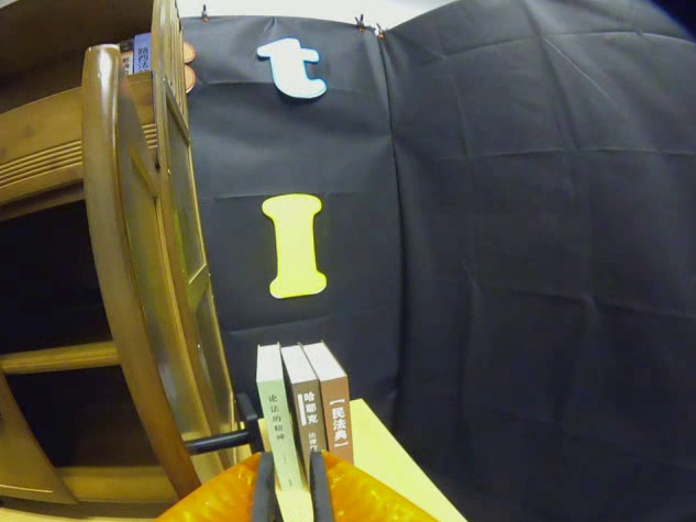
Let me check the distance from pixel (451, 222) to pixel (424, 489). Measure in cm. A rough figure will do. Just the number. 77
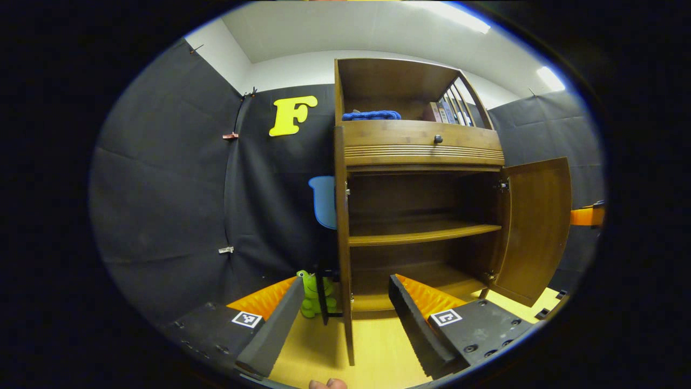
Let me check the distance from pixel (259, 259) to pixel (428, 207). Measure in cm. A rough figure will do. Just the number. 100
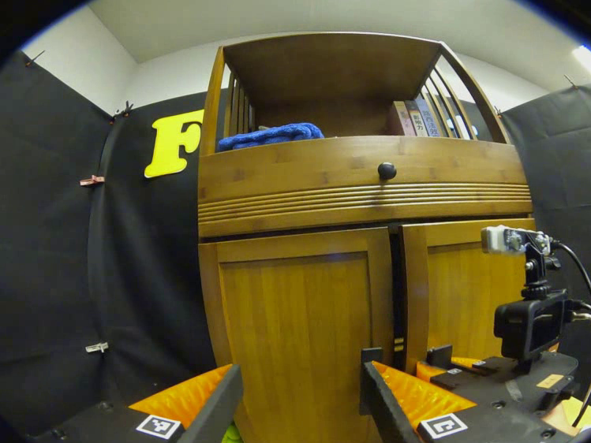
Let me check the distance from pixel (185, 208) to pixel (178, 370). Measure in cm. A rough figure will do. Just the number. 71
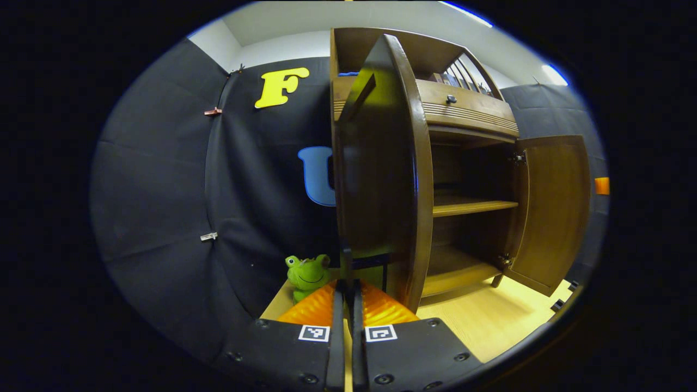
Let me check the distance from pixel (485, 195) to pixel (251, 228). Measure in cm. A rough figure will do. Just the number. 110
